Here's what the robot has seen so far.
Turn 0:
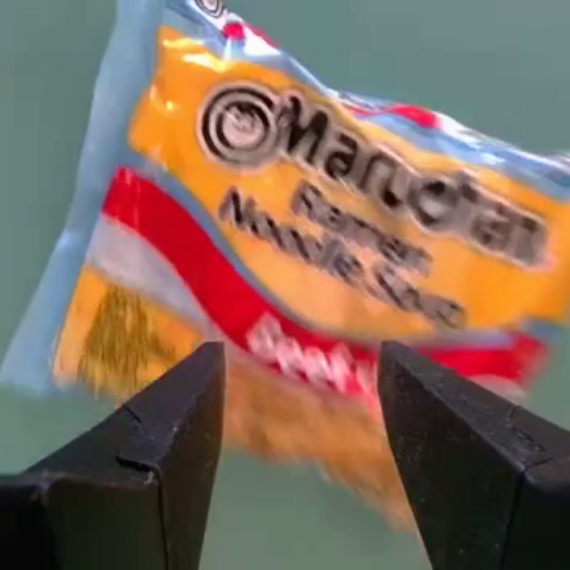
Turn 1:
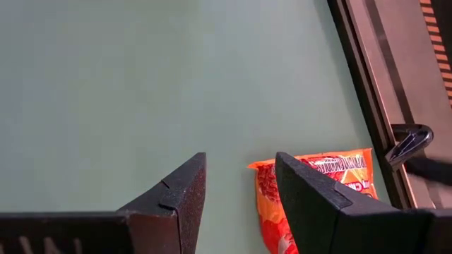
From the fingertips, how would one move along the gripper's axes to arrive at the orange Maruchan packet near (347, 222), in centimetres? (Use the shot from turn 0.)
Right by 0.9 cm, up by 2.7 cm, forward by 2.5 cm
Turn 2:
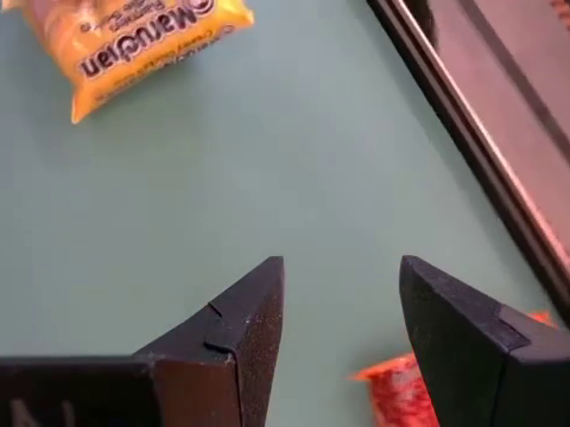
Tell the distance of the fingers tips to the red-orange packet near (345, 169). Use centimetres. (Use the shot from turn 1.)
20.0 cm
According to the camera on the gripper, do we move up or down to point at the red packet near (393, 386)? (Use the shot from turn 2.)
Down
